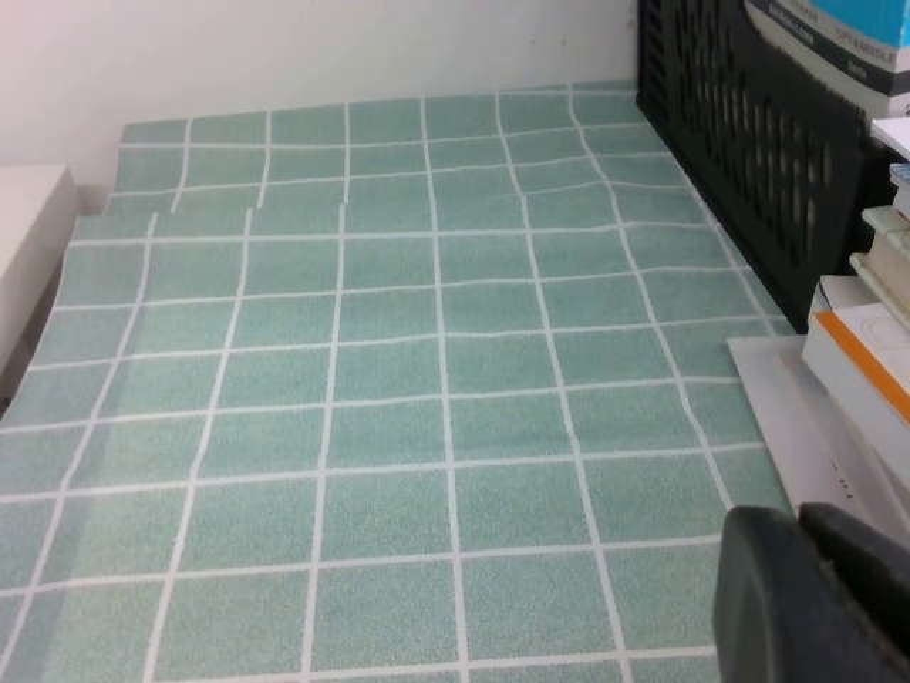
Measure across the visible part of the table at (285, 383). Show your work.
Actual span ≈ 30.3 cm
Endpoints: (23, 386), (731, 380)
Span in the image = √((731 − 23)² + (386 − 380)²) = 708 px
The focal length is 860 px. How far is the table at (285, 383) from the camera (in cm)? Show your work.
Depth = focal length × actual span / span in the image = 860 × 30.3 / 708 = 36.8 cm
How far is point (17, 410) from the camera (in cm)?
36.7
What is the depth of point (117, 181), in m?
0.520
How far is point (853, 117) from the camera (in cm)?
31.7
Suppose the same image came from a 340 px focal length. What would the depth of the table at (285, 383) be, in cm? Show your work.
Depth = focal length × actual span / span in the image = 340 × 30.3 / 708 = 14.6 cm
